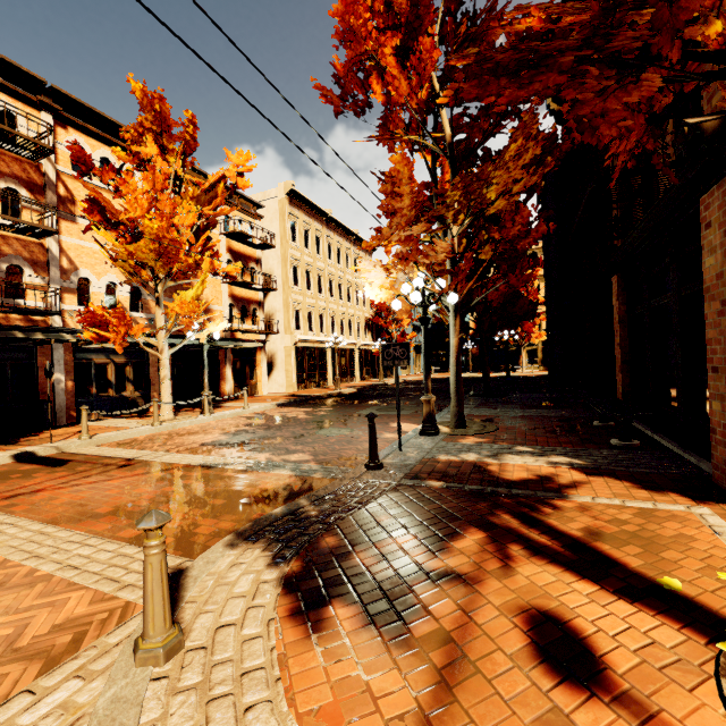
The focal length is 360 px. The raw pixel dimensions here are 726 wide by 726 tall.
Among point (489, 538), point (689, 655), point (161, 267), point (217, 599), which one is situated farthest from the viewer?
point (161, 267)

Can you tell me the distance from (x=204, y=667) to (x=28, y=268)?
49.8ft

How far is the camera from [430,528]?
3.64m

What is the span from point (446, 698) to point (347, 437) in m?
7.06

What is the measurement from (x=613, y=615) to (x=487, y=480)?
2.68 metres

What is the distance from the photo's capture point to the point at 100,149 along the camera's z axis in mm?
14422

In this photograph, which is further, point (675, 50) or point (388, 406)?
point (388, 406)

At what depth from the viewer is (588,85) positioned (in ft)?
7.28

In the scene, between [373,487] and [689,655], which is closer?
[689,655]

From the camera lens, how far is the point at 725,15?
1.95m

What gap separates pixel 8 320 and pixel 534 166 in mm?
15480

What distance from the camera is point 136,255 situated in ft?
35.6

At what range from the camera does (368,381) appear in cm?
3266

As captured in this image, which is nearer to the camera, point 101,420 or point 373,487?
point 373,487

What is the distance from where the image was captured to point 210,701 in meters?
1.93

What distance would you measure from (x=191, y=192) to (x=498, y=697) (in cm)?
1422

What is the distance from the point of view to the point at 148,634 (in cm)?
222

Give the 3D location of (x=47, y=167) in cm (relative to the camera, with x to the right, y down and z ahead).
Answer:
(-1099, -681, 1263)

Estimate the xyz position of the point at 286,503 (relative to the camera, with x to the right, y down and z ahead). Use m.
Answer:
(-1.01, 1.84, 4.77)

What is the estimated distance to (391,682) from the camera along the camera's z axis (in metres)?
2.02

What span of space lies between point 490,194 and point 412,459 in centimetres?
510

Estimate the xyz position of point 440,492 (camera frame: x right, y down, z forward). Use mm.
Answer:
(977, 1634, 4566)

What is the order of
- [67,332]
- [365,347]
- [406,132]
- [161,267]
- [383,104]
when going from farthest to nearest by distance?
[365,347] → [67,332] → [161,267] → [406,132] → [383,104]
